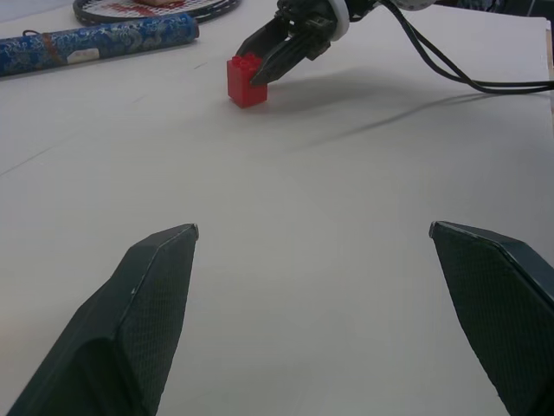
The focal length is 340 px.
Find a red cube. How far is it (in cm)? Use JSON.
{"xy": [247, 80], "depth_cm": 32.7}
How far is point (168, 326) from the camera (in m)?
0.075
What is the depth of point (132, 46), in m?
0.447
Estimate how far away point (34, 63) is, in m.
0.412
